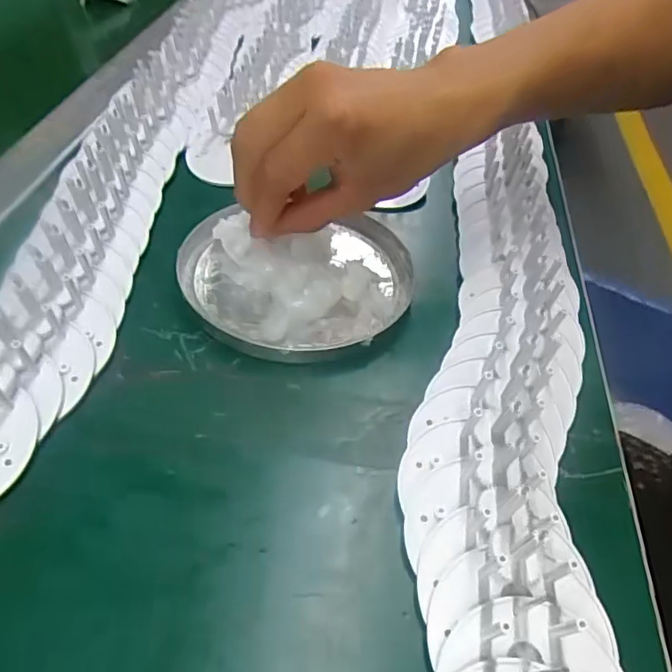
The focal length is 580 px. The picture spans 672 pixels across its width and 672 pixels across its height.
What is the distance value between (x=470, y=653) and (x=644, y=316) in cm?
95.8

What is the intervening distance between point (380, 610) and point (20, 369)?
178 mm

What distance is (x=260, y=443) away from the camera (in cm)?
24.9

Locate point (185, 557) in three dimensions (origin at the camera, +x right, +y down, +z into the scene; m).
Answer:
(-0.057, 0.083, 0.215)

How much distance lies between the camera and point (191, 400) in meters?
0.26

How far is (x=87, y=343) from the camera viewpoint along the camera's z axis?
0.27 metres

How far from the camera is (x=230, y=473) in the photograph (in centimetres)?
23.8

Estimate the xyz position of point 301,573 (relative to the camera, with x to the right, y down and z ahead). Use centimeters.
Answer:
(-1.3, 8.9, 21.5)

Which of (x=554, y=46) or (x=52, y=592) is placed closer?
(x=52, y=592)

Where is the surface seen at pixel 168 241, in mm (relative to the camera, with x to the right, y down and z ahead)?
(-96, -54, 330)

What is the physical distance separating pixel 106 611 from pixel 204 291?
162 mm

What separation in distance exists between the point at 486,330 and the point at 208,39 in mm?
398

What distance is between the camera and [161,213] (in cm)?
34.7

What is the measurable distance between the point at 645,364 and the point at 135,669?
41.82 inches

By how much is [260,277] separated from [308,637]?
0.18 m

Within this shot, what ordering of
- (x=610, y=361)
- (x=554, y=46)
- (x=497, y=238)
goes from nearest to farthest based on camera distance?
(x=554, y=46), (x=497, y=238), (x=610, y=361)

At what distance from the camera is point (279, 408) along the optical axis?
263 mm

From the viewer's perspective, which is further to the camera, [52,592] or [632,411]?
[632,411]

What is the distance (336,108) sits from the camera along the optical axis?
0.803 ft

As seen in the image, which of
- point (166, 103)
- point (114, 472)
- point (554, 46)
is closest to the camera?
point (114, 472)

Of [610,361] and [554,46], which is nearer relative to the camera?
[554,46]

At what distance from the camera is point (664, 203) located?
73.2 centimetres

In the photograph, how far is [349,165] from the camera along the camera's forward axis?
0.870 feet
